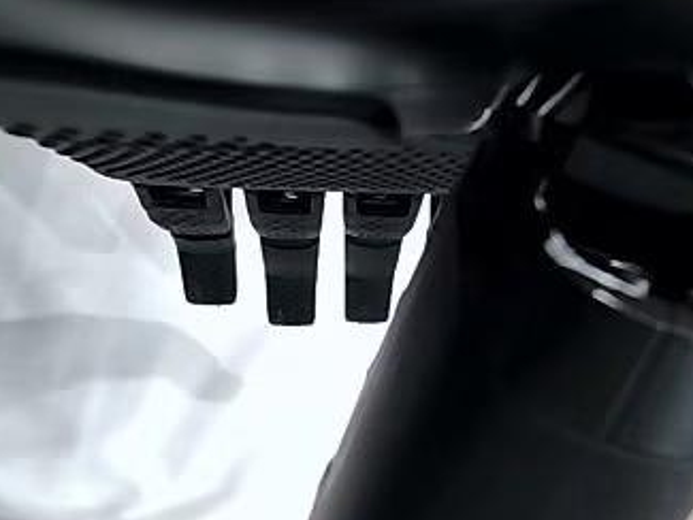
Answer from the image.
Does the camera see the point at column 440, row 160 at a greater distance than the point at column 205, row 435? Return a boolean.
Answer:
false
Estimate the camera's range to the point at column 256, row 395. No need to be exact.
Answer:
0.23 m
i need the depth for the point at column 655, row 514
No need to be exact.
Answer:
0.06 m
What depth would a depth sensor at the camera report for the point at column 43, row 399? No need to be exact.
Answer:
0.21 m
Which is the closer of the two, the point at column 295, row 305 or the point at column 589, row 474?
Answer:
the point at column 589, row 474
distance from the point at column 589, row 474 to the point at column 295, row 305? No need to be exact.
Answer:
0.11 m
